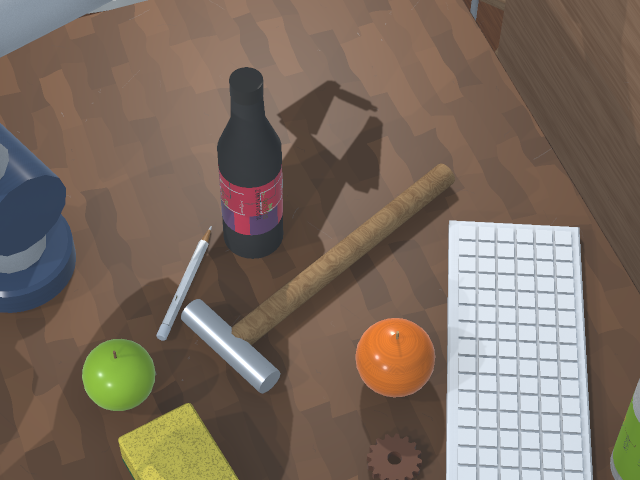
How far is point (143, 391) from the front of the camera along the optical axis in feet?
4.340

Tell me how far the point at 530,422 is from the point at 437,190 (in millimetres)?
274

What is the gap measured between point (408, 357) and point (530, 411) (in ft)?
0.412

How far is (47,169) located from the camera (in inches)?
52.10

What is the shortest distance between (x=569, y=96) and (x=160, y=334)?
673mm

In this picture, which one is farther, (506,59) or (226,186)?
(506,59)

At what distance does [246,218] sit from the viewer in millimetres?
1400

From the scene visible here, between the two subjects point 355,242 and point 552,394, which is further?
point 355,242

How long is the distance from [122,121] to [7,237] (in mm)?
274

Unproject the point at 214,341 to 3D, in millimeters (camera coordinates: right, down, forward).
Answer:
(-99, 95, 1373)

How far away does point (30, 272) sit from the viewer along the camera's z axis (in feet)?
4.592

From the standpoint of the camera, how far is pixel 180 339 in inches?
55.06

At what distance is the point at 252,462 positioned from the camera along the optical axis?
52.10 inches

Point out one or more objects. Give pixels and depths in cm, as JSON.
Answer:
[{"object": "keyboard", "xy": [516, 354], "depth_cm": 137.6}, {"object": "gear", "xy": [398, 450], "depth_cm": 132.2}]

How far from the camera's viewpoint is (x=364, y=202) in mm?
1496

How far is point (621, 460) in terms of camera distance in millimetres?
1287

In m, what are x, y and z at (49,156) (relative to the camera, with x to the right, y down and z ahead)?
(-0.282, -0.087, 1.527)

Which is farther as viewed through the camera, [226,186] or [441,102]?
[441,102]
